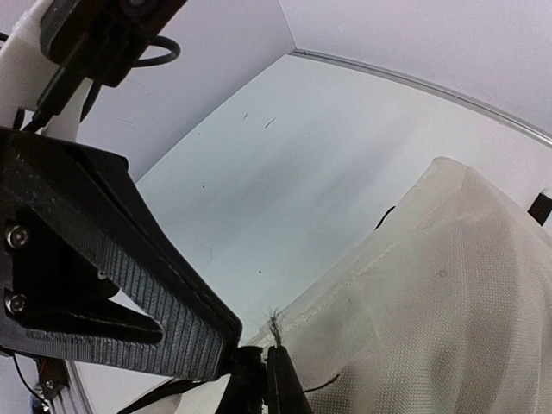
The distance between the lens and the point at x=156, y=108 is 21 in.
The vector from the point at x=47, y=159 to the point at x=156, y=108 has a length of 21 in.
Looking at the point at x=151, y=169 and the point at x=122, y=263, what sits nearer the lens is the point at x=122, y=263.
From the point at x=72, y=328 to the point at x=101, y=12 it is 4 in.
The 3D distance between the point at x=151, y=169 and the point at x=122, y=263 comes to 21 in.
